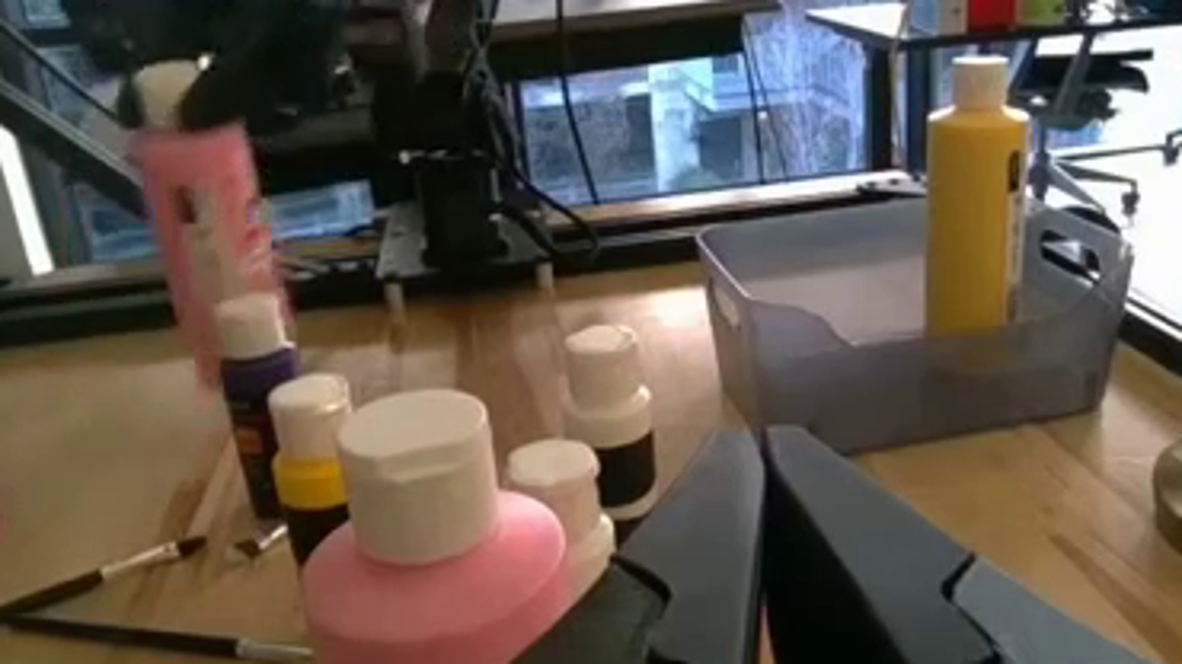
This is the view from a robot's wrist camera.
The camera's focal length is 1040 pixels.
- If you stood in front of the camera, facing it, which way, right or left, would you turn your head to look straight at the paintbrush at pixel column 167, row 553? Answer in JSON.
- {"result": "right"}
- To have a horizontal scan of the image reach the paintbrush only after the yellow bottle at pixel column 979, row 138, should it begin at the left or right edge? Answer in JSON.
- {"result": "right"}
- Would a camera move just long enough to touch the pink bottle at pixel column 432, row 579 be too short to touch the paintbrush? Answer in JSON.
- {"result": "yes"}
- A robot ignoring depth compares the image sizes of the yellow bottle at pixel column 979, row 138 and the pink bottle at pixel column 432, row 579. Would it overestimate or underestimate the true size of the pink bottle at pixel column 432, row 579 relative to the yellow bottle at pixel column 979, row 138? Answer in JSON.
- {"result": "overestimate"}
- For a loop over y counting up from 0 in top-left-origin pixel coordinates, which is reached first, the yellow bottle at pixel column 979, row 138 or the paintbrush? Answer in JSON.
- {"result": "the yellow bottle"}
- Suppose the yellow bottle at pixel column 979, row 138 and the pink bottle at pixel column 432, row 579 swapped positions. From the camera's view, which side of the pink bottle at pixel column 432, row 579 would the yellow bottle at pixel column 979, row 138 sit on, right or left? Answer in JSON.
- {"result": "left"}
